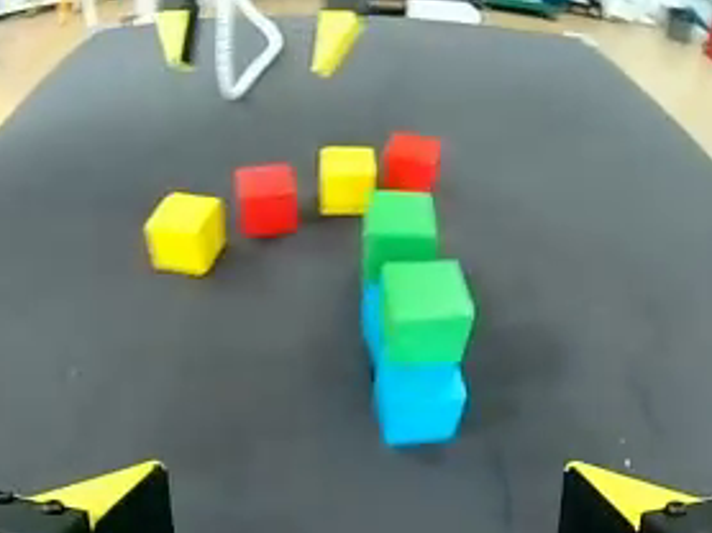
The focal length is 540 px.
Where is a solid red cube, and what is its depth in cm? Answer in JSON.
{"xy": [270, 211], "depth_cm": 29.8}
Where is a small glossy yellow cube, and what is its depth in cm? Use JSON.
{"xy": [349, 170], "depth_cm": 31.3}
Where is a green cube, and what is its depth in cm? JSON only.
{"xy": [428, 311], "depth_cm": 19.2}
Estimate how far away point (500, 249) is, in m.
0.315
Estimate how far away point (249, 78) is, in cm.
46.5
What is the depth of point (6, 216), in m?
0.303
